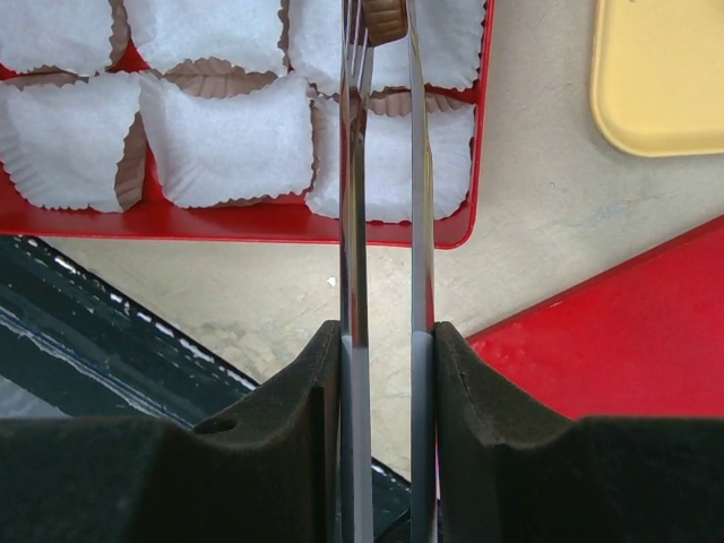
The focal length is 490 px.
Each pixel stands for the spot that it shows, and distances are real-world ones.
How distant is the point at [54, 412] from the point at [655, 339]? 41.3 cm
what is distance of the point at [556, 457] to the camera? 3.9 cm
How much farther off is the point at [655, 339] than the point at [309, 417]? 21.3 cm
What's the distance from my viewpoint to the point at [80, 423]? 3.6 cm
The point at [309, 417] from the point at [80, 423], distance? 4.5 cm
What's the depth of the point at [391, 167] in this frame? 26.0 cm
